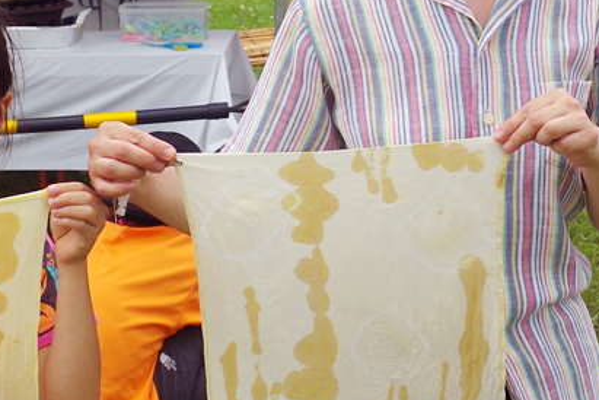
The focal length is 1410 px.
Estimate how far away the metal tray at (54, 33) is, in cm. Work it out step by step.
Edges: (7, 31), (92, 11)
Real size ≈ 32.4 cm
Size in pixels = √((92 - 7)² + (31 - 11)²) = 87 px
Depth = focal length · real size / size in pixels = 1410 · 32.4 / 87 = 525.1 cm
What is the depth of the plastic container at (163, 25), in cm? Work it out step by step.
Edges: (119, 22), (208, 22)
Real size ≈ 33.3 cm
Size in pixels = 208 - 119 = 89 px
Depth = focal length · real size / size in pixels = 1410 · 33.3 / 89 = 527.6 cm
